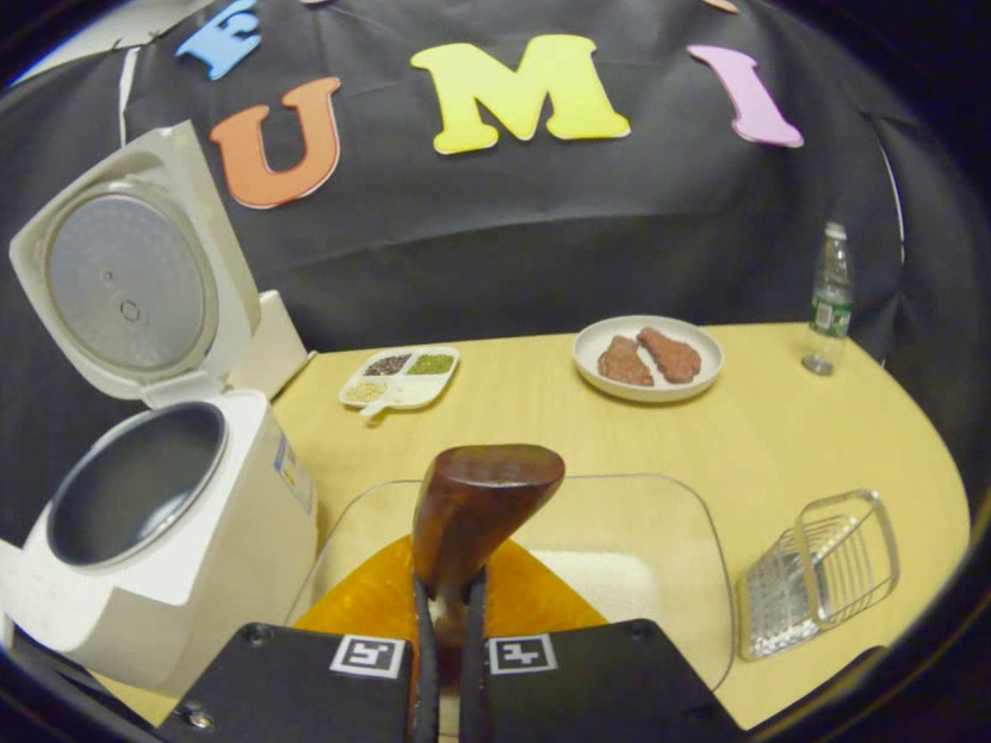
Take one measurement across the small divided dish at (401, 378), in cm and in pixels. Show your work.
True span ≈ 17.9 cm
Edge pixels: (339, 392), (457, 366)
Span in pixels = √((457 - 339)² + (392 - 366)²) = 121 px
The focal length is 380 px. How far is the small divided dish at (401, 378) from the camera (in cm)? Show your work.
Distance from the camera = focal length × true span / span in pixels = 380 × 17.9 / 121 = 56.2 cm
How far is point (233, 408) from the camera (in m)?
0.26
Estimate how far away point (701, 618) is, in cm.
16.3
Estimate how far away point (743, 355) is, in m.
0.42
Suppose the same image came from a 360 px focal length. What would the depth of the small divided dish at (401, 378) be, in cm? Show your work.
Distance from the camera = focal length × true span / span in pixels = 360 × 17.9 / 121 = 53.3 cm
